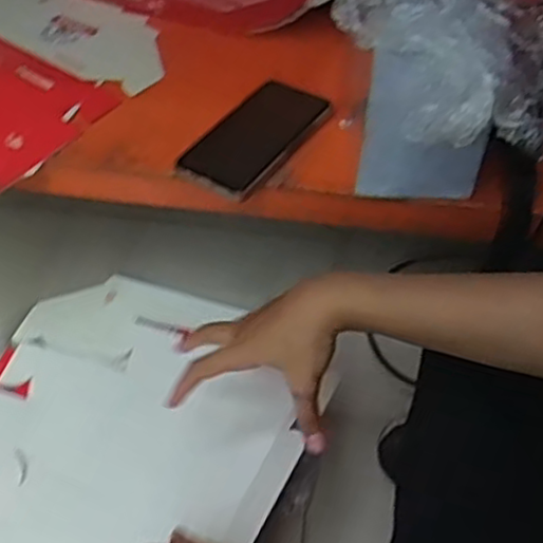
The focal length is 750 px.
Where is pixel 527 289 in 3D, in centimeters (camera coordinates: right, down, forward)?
(16.7, 1.2, 49.1)

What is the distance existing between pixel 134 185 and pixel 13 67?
21.9 cm

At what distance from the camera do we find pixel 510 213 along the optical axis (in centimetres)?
66.3

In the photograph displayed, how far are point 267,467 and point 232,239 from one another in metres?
0.35

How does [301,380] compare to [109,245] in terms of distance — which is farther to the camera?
[109,245]

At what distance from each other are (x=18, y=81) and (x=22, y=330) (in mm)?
259

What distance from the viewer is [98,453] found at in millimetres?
692

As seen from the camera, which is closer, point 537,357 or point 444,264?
point 537,357

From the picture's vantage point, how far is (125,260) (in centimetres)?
91.0

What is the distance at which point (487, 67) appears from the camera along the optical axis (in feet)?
1.78

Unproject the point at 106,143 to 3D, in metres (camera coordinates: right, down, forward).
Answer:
(-0.154, -0.120, 0.694)

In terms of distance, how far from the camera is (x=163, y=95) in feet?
2.52

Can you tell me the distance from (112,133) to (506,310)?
15.70 inches

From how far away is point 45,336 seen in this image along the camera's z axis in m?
0.78

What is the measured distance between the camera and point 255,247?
904 mm

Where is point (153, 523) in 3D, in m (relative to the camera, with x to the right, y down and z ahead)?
(-0.097, 0.207, 0.634)

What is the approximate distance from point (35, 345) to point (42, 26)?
0.36m

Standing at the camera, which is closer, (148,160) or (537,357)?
(537,357)

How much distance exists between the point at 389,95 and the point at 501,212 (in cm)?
16.6

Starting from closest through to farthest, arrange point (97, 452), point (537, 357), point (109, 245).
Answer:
point (537, 357), point (97, 452), point (109, 245)

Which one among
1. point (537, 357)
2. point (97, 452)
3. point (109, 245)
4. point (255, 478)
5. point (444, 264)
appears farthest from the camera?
point (109, 245)

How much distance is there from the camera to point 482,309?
1.619ft

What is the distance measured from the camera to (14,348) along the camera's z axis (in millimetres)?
781
